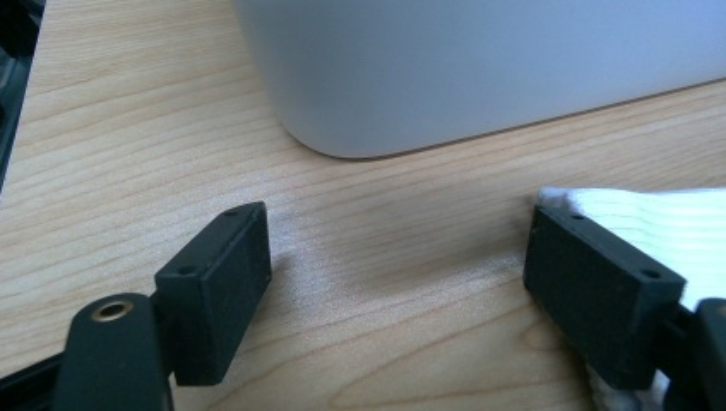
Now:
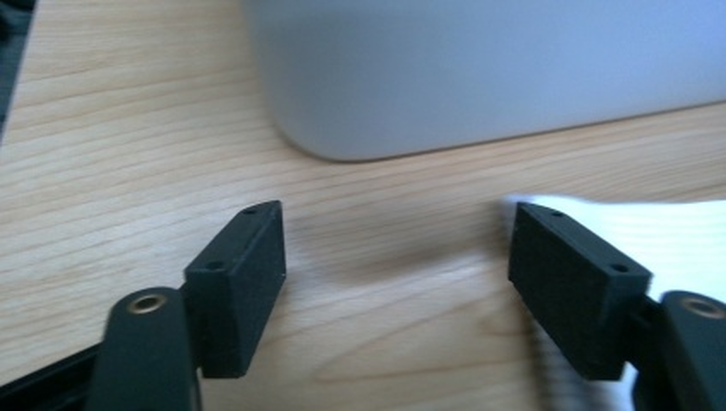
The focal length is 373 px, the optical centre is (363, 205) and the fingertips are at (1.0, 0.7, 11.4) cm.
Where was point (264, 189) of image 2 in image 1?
[272, 194]
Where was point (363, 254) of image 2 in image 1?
[380, 262]
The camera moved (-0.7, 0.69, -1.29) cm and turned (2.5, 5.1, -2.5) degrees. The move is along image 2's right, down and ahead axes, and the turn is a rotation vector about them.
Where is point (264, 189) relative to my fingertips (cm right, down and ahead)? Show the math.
In image 1: (272, 194)
Lens distortion: small
With the camera's turn undone = (272, 194) rotated by (-2.5, -5.1, 2.5) degrees = (236, 205)
Parallax in x = 236 - 264 = -28 px
Pixels from centre = 236 - 363 = -127 px
Depth = (focal length * move right - pixels from centre * move ahead) / parallax = (373 * (-0.7) - (-127) * (-1.29)) / (-28) = (-261.1 - 163.83) / (-28) = -424.93 / (-28) = 15.2 cm
Right of the camera = (x - centre x) * depth / focal length = (264 - 363) * 15.2 / 373 = -4.0 cm
Down from the camera = (y - centre y) * depth / focal length = (189 - 205) * 15.2 / 373 = -0.7 cm
Offset = (right, down, depth) - fingertips = (-4.0, -0.7, 15.2) - (1.0, 0.7, 11.4) = (-5.0, -1.4, 3.8) cm
Would closing now pinch that exact spot? no
